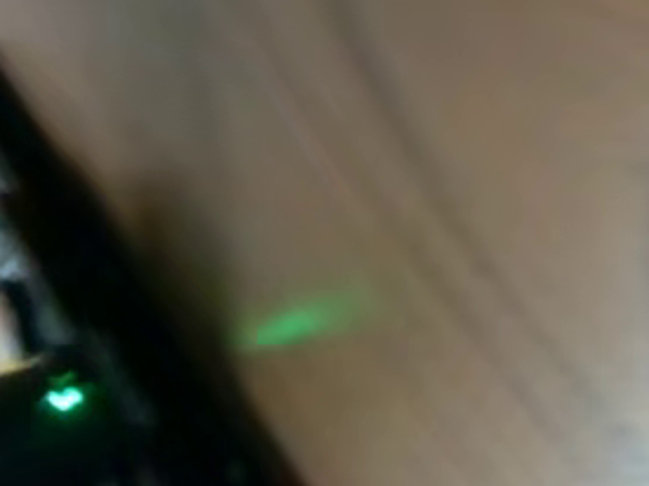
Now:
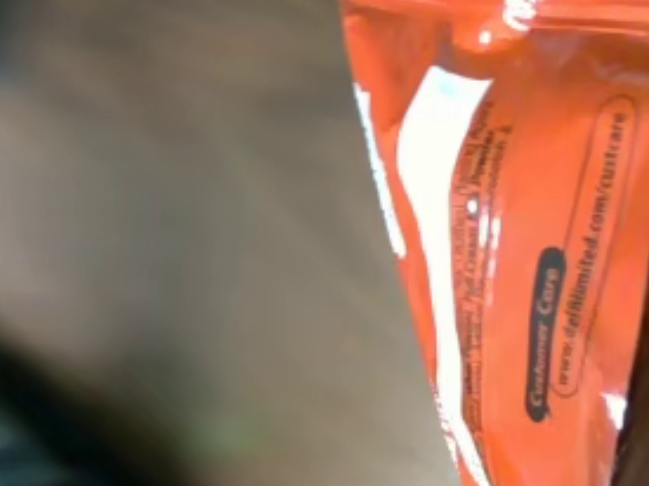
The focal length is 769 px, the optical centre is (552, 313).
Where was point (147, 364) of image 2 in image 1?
[186, 220]
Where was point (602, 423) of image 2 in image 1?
moved
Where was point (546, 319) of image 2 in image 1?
moved
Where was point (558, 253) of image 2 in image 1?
moved
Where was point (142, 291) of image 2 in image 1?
[172, 121]
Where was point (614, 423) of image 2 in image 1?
moved
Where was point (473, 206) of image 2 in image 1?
moved
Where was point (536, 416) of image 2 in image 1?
moved
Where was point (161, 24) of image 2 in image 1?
out of view
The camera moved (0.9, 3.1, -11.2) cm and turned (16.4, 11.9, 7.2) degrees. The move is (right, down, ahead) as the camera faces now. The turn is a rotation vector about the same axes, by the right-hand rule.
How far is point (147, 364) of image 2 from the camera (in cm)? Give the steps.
In image 1: (186, 220)
Lens distortion: small
With the camera's turn undone = (186, 220) rotated by (-16.4, -11.9, -7.2) degrees = (-39, 510)
Shift in x = -39 - 147 = -186 px
Pixels from centre = -39 - 552 = -591 px
Depth = (focal length * move right - pixels from centre * move ahead) / shift = (769 * 0.9 - (-591) * (-11.2)) / (-186) = (692.1 - 6619.2) / (-186) = -5927.1 / (-186) = 31.9 cm
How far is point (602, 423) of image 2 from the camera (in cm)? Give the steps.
In image 1: it moved, so can't triangulate
Estimated depth ≈ 7.2 cm
